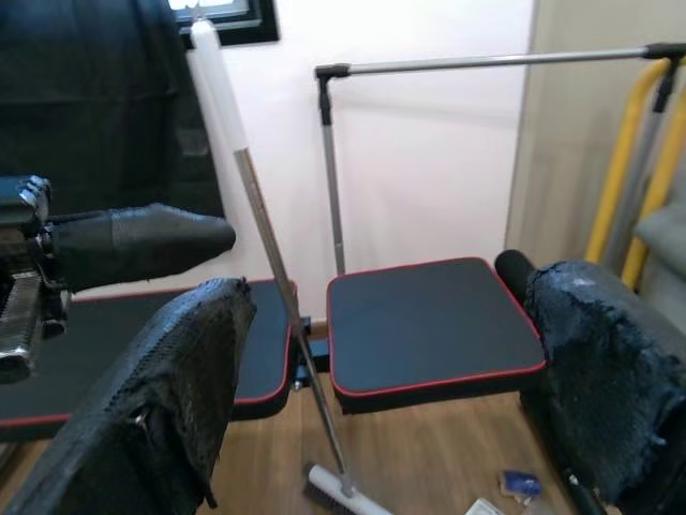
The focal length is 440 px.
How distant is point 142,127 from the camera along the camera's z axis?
923 millimetres

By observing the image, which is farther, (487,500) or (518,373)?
(487,500)

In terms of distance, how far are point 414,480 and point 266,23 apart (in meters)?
1.005

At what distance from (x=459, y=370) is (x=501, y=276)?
0.880 ft

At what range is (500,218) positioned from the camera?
1156 mm

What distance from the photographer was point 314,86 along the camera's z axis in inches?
37.64

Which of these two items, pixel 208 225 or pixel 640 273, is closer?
pixel 208 225

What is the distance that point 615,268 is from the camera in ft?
3.854

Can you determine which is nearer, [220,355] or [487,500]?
[220,355]

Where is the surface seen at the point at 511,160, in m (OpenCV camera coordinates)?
(0.419, -0.229, 1.074)

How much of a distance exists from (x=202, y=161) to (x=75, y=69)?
29.4 cm

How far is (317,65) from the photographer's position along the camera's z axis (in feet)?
3.069

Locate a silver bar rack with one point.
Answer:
[483,63]

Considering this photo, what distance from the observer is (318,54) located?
924 mm

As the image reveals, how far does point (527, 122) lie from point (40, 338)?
108.6cm

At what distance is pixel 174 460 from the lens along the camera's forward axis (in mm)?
66

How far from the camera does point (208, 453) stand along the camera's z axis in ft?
0.248

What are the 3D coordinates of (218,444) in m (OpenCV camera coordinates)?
(-0.023, 0.036, 0.080)

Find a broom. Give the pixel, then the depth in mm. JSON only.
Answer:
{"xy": [282, 280], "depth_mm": 611}
